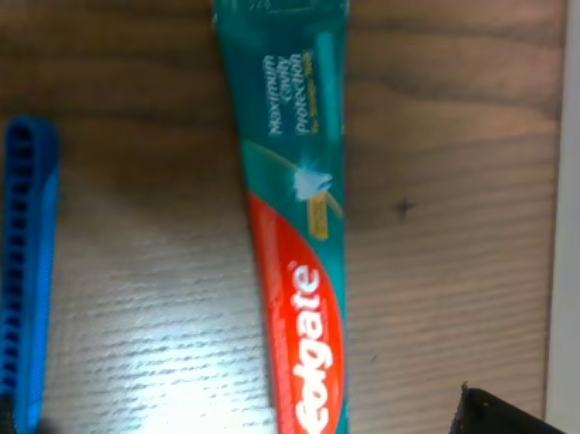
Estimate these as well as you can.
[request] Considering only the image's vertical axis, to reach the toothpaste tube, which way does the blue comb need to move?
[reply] up
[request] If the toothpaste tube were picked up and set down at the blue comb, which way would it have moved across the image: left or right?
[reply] left
